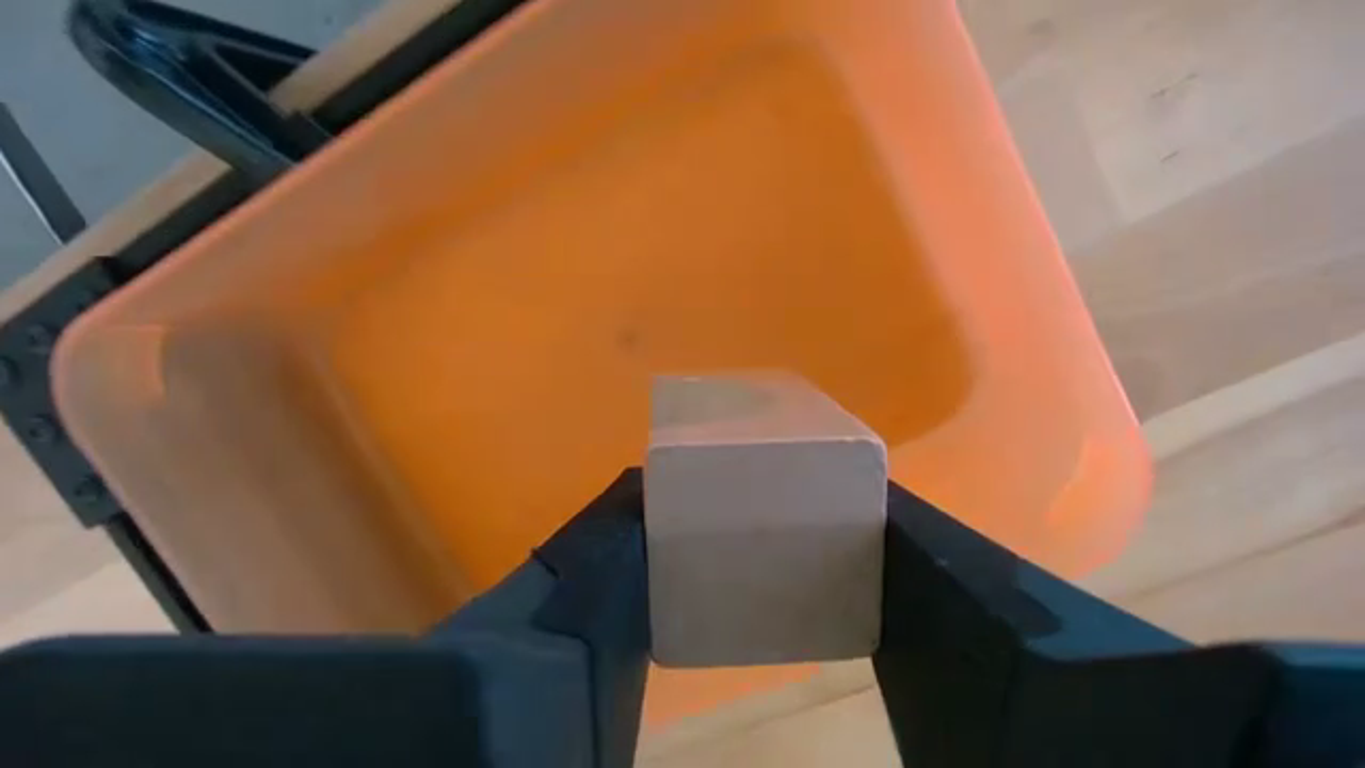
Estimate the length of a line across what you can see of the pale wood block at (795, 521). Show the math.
Real size ≈ 3.0 cm
Edge pixels: (645, 521), (886, 521)
Size in pixels = 886 - 645 = 241 px
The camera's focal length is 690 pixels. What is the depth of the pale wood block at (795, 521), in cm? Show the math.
Depth = focal length × real size / size in pixels = 690 × 3.0 / 241 = 8.6 cm
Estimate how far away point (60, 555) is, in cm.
23.9
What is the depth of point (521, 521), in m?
0.21
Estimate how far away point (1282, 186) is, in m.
0.16
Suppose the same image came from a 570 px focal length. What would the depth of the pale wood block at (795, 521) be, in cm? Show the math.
Depth = focal length × real size / size in pixels = 570 × 3.0 / 241 = 7.1 cm
